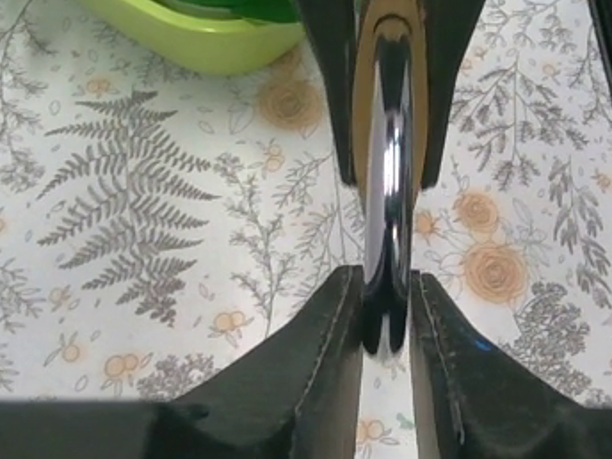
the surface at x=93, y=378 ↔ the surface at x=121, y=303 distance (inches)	1.7
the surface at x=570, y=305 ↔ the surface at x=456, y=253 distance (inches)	3.0
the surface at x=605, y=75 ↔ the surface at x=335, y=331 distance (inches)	18.6
